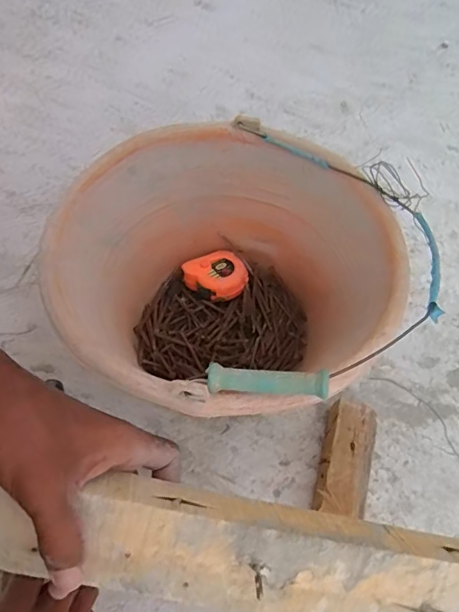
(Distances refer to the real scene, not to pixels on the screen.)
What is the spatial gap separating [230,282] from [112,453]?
258 millimetres

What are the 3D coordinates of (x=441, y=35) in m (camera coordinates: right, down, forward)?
(0.346, -0.441, 0.765)

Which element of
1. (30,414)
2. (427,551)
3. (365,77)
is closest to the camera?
(30,414)

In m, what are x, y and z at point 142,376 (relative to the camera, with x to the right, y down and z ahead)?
(-0.059, 0.048, 0.321)

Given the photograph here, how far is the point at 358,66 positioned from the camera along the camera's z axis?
2.389 feet

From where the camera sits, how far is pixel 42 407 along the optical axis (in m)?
0.266

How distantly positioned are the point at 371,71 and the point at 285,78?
0.436 feet

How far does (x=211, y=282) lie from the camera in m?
0.515

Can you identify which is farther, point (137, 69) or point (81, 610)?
point (137, 69)

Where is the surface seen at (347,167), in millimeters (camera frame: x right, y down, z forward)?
(100, -117, 398)

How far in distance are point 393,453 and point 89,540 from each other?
33.8 cm

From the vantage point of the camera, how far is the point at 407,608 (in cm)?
31.2

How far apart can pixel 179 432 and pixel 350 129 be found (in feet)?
1.615

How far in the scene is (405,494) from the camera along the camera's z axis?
481 millimetres

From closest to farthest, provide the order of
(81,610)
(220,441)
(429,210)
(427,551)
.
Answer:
(427,551)
(81,610)
(220,441)
(429,210)

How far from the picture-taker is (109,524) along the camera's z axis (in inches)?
10.97

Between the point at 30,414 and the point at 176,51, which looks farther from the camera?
the point at 176,51

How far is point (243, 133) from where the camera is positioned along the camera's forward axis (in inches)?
16.38

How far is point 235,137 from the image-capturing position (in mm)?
420

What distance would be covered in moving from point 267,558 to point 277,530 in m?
0.019

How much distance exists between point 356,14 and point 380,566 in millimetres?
821

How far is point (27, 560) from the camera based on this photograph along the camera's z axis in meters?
0.274

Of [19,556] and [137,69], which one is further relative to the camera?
[137,69]
